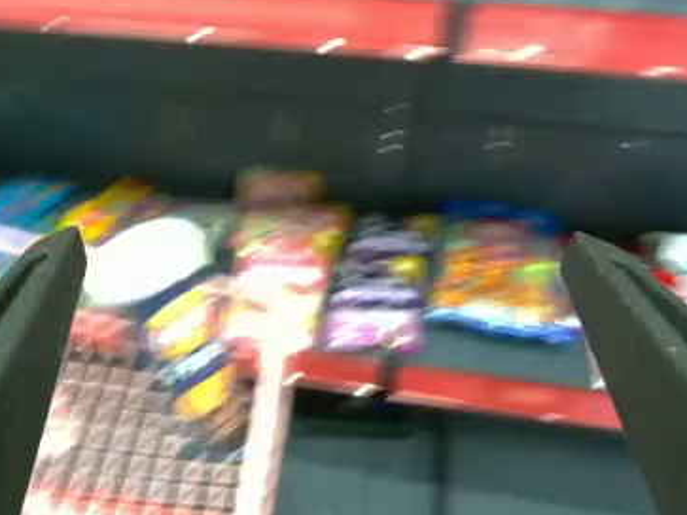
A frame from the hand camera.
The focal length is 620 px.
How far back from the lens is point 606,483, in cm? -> 106.9cm or so.
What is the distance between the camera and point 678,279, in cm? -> 79.2cm or so.
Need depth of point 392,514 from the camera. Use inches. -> Point 392,514 sits about 39.4in away.
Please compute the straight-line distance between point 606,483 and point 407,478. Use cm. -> Straight line: 33.4cm.
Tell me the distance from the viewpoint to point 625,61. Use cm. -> Roughly 46.2cm from the viewpoint.
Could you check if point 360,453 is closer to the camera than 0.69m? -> no
